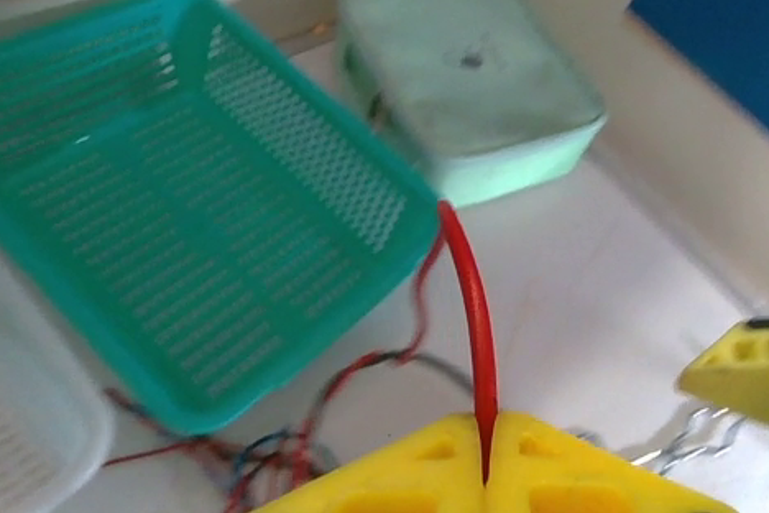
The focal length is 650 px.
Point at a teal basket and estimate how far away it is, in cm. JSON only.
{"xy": [211, 219], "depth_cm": 58.0}
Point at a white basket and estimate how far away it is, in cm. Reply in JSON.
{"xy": [28, 415], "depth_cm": 44.8}
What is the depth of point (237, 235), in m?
0.579
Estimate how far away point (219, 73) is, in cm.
62.0
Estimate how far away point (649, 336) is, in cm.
64.8
